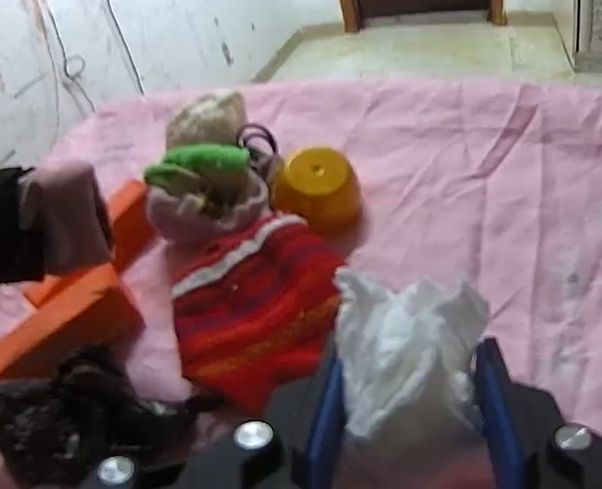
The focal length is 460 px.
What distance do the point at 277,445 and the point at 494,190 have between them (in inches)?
6.28

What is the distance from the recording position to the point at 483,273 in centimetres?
16.7

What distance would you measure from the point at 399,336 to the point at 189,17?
73.09 inches

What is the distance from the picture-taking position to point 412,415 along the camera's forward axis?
0.281 feet

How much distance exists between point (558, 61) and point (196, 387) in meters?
2.115

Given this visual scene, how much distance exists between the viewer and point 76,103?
1.205m

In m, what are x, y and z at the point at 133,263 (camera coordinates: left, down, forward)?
(0.091, 0.010, 0.237)

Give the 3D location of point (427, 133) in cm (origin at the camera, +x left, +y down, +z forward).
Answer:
(-6.6, -6.0, 23.6)

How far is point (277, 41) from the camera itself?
2.340 metres

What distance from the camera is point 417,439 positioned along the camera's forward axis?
0.086 meters

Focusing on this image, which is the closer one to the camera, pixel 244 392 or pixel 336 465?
pixel 336 465

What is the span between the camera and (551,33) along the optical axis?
1.927 metres

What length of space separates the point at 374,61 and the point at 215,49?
769 millimetres

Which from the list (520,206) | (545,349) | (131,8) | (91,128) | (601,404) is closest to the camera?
(601,404)

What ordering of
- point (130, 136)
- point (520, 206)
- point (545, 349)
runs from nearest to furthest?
1. point (545, 349)
2. point (520, 206)
3. point (130, 136)

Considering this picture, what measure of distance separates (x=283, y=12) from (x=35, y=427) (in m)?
2.620

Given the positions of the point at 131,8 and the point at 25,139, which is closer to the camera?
the point at 25,139

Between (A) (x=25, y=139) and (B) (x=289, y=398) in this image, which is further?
(A) (x=25, y=139)

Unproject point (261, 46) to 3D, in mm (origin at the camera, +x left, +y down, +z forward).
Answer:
(240, -990, 2201)

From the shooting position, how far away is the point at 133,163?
0.317m

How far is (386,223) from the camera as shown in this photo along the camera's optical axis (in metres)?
0.201

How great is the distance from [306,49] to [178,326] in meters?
2.533

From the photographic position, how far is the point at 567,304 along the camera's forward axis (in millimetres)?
144
